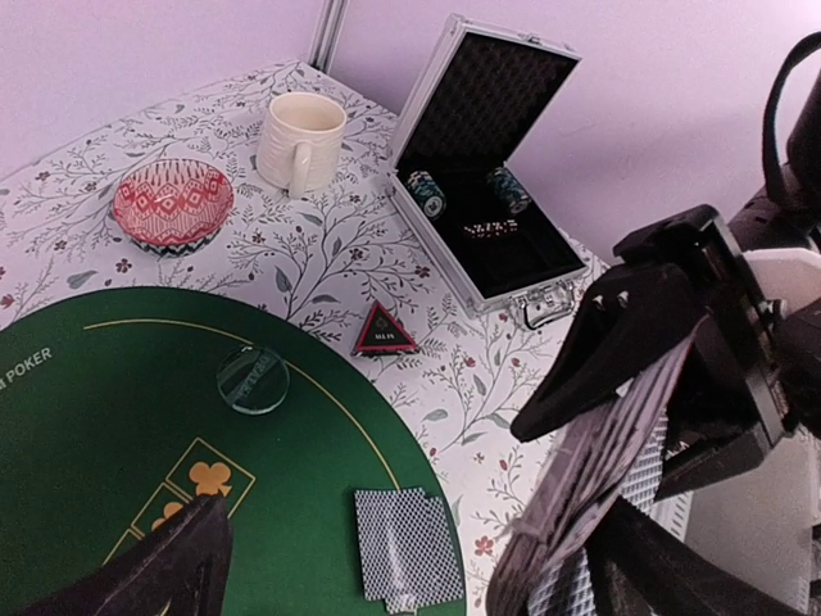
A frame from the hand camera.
Prompt: With respect to the gripper, is the pink-patterned bowl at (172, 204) located on the left or on the right?
Response: left

Prompt: Tool tip moves 20 cm along its heading. Still short of the black-and-red triangular marker afterwards?
Response: yep

Prompt: Which way is the cream mug from the hand, and how far along each of the hand's axes? Report lengths in cm.
Response: left: 12.7 cm; up: 2.8 cm; forward: 40.7 cm

Prompt: State the lateral offset of the black-and-red triangular marker with respect to the gripper tips. Report lengths in cm.
Response: left: 2.4 cm

Prompt: Report the distance the pink-patterned bowl lies ahead of the fingertips along the gripper's heading. Report lengths in cm.
Response: 34.0 cm

